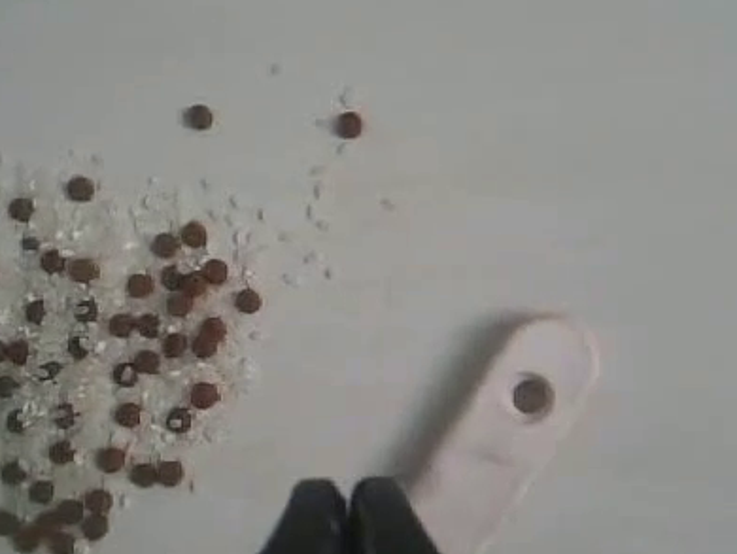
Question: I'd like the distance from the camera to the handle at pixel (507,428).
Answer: 9.9 inches

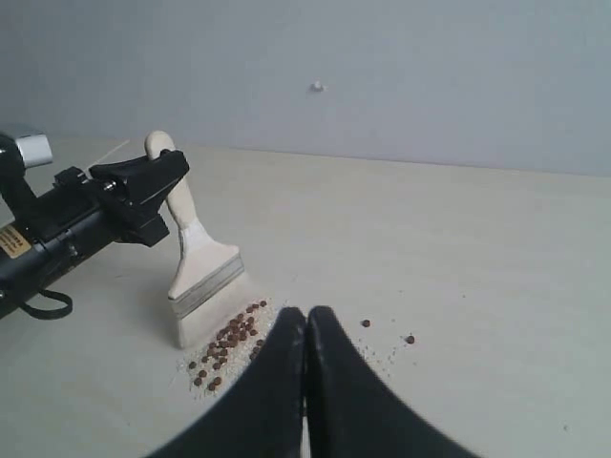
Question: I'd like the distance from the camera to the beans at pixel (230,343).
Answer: 20.2 inches

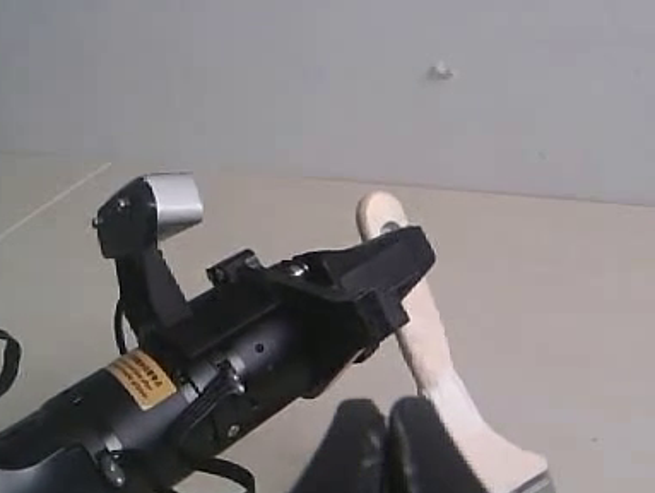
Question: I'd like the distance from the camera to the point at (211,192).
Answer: 35.6 inches

